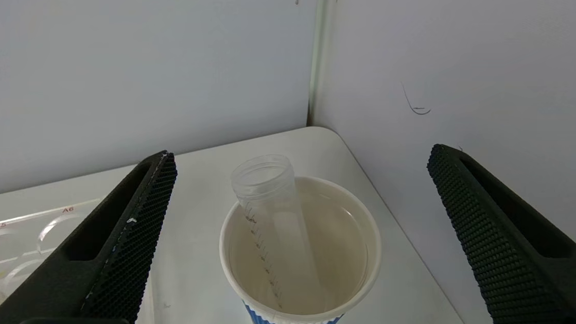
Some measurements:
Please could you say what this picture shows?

The picture shows a clear plastic tube resting in a cup on a white surface, with a black gripper finger on either side.

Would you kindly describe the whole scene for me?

A clear plastic tube with printed markings leans inside a round cup that is pale on the inside, standing on a white surface. Two black gripper fingers reach in from the left and right, and part of a clear plastic tray is visible at the left. Plain, pale walls or panels surround the surface.

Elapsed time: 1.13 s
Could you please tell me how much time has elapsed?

The elapsed time is 1.13 s.

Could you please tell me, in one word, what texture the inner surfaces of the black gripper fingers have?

Ridged

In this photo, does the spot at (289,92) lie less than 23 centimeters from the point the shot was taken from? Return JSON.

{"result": false}

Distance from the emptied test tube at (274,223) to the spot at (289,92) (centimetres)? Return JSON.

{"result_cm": 20.2}

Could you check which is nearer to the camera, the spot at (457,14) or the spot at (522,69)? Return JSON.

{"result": "spot at (522,69)"}

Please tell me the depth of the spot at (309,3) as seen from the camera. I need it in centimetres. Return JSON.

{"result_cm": 28.9}

